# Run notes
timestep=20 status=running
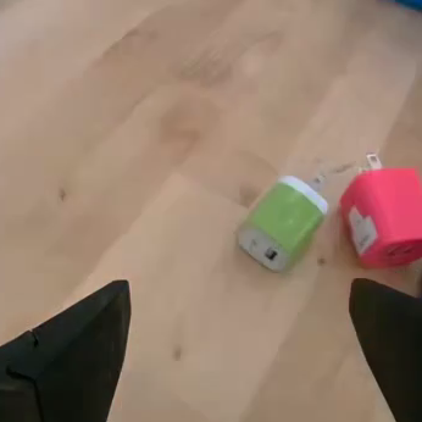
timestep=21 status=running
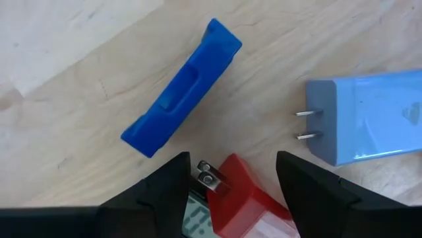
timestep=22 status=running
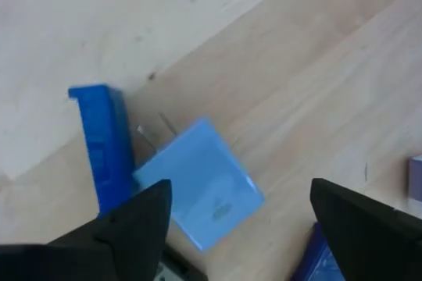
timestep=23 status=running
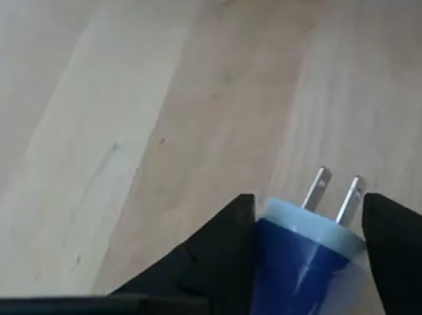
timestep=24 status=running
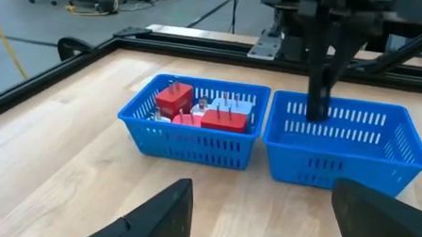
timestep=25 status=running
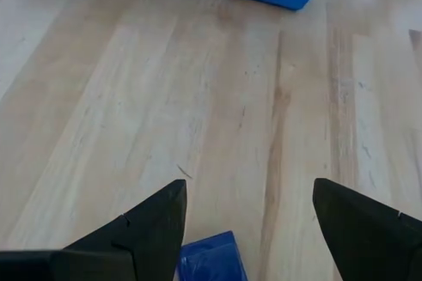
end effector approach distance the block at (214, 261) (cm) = 1.8
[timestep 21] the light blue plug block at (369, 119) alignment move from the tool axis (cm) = 6.8 to the right, then 2.0 up
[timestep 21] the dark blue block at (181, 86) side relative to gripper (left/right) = left
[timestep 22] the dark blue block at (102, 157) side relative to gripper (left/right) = left
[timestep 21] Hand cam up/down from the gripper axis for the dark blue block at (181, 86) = up
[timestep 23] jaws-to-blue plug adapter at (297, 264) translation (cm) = 0.4 to the left, then 0.6 down, then 1.7 back
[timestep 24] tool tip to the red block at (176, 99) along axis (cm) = 25.0
